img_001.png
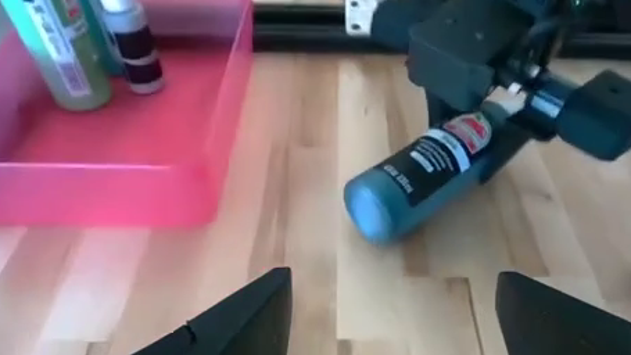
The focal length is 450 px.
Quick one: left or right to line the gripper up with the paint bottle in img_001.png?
left
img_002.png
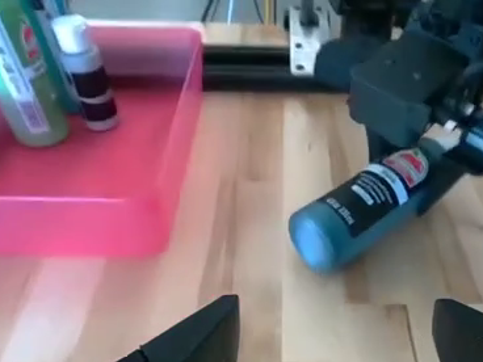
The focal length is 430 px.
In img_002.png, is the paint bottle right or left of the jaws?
left
